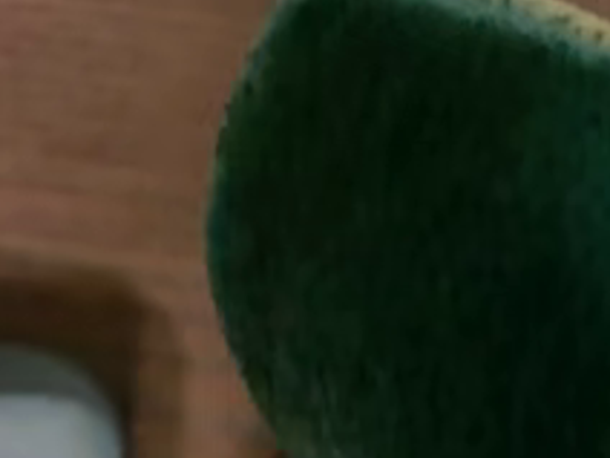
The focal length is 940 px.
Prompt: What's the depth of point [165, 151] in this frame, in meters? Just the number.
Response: 0.268

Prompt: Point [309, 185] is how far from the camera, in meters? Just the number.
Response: 0.082

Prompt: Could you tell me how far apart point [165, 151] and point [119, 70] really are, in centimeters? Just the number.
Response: 2.6

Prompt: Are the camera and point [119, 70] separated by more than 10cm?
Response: Yes

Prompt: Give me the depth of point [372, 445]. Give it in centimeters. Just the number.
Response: 7.7

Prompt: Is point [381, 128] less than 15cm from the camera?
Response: Yes

